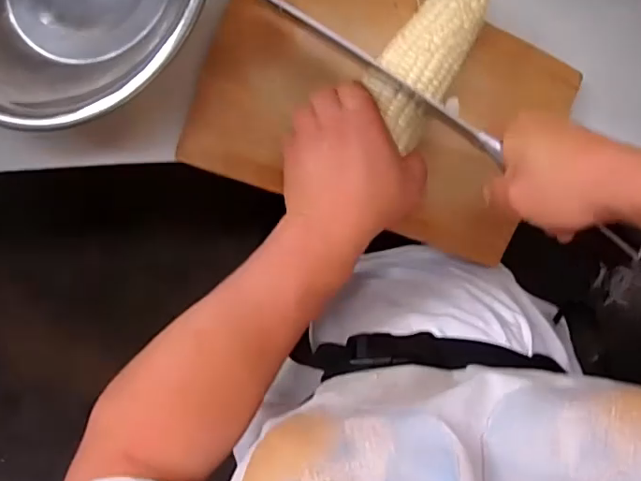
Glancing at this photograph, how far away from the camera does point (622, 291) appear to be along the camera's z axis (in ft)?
4.60

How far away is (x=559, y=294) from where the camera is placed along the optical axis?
1.42m

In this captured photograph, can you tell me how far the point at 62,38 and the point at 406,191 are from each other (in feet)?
1.01

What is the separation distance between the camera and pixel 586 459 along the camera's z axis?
0.21 m

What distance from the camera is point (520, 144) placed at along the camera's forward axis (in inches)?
12.84

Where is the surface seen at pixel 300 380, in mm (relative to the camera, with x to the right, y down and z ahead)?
(-16, 106, 426)

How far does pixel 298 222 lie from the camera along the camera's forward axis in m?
0.38

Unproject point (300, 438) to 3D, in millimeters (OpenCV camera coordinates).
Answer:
(-9, 85, 238)

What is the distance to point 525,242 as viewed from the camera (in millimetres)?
1366

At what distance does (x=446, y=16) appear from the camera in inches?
15.50

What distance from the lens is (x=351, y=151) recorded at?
379 mm

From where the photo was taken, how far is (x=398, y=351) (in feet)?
1.19

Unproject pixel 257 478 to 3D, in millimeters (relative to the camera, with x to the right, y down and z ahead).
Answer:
(-27, 99, 225)

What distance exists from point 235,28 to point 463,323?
28.9cm
